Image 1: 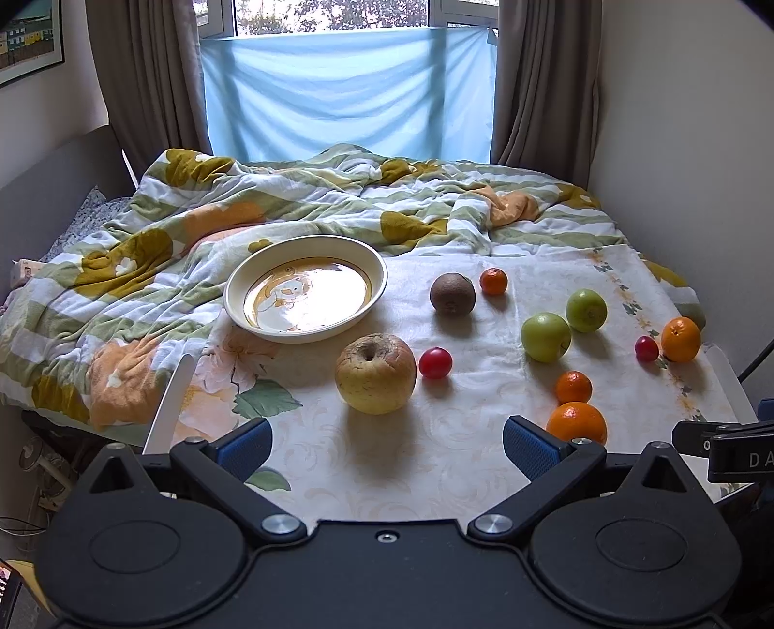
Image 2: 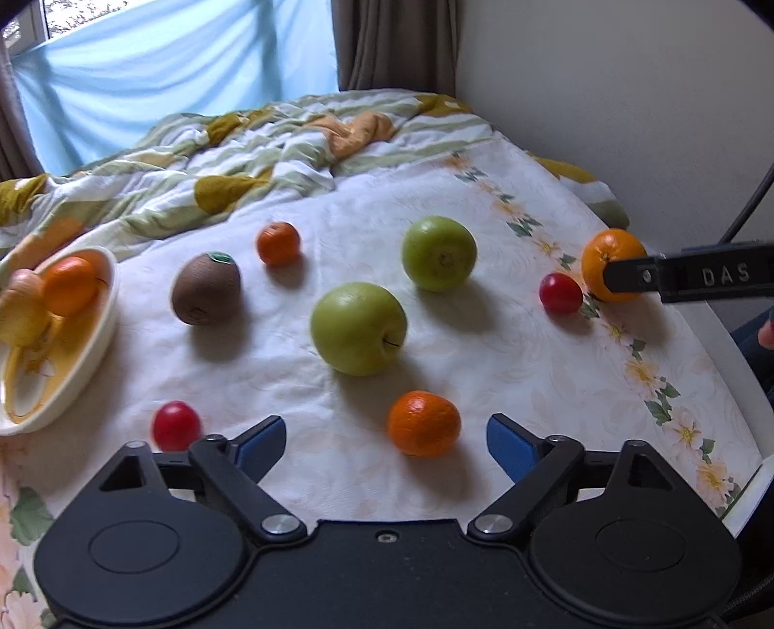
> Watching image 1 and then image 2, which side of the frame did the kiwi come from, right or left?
right
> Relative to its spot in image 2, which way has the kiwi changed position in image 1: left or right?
right
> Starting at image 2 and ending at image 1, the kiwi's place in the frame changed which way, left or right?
right
